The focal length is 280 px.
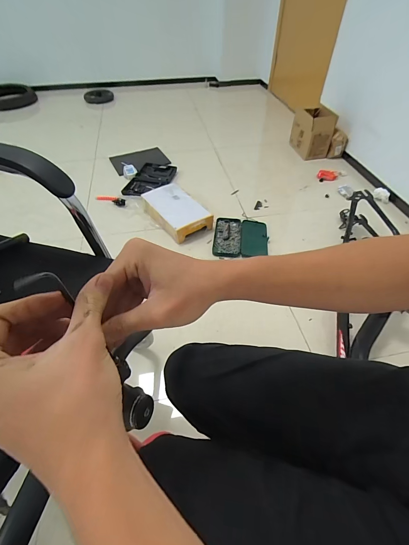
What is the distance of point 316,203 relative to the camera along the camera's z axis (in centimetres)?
151.2

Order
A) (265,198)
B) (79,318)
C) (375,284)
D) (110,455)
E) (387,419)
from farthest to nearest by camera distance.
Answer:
1. (265,198)
2. (387,419)
3. (375,284)
4. (79,318)
5. (110,455)

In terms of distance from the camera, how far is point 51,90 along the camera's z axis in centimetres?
229.1

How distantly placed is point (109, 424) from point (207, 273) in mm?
135

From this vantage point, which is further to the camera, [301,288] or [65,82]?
[65,82]

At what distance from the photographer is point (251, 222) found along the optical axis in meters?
1.38

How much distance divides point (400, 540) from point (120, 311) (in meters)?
0.32

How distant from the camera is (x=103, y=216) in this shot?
146.6 cm

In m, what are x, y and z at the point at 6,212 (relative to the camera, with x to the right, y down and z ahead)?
(-0.981, -0.295, 1.410)

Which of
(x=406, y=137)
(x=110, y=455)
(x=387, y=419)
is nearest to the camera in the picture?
(x=110, y=455)

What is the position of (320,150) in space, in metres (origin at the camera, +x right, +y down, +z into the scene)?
(0.736, -0.775, 1.801)

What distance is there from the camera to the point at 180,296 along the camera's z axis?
0.23 m

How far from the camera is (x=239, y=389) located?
37.6cm

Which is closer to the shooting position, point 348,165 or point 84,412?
point 84,412

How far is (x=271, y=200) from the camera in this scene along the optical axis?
59.90 inches

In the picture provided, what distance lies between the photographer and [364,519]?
26.6 centimetres

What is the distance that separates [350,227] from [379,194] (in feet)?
1.21

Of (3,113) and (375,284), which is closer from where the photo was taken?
(375,284)

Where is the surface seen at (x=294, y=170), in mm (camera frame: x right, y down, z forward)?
(572, -648, 1801)

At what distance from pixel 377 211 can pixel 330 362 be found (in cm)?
99.8

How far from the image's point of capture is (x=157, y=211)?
1.34m

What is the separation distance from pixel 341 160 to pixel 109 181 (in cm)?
147.0

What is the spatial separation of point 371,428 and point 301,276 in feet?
0.66
